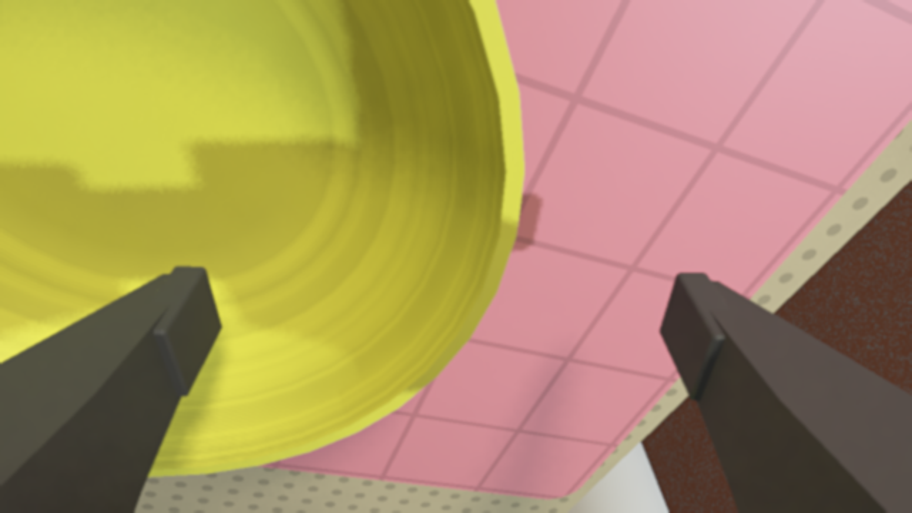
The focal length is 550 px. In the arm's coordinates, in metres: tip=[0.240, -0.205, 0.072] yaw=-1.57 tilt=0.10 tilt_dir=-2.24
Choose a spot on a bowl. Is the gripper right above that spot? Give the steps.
Bowl: pixel (268, 187)
Spot straight below the gripper: (443, 300)
Error right in the picture ≈ -0.037 m
Error up in the picture ≈ 0.014 m
Picture right, in the arm's axes = (cos(yaw), sin(yaw)) = (cos(-1.57), sin(-1.57)) = (0.001, -1.000)
Picture up, in the arm's axes = (-sin(yaw), cos(yaw)) = (1.000, 0.001)
Move = error right × picture right + error up × picture up = -0.037 × (0.001, -1.000) + 0.014 × (1.000, 0.001) = (0.014, 0.037) m
New position = tip + move = (0.240, -0.205) + (0.014, 0.037) = (0.254, -0.168) m
Distance to move = √(0.014² + 0.037²) = 0.040 m
Lined up (within 0.02 m)? 0.040 ≥ 0.02, so no
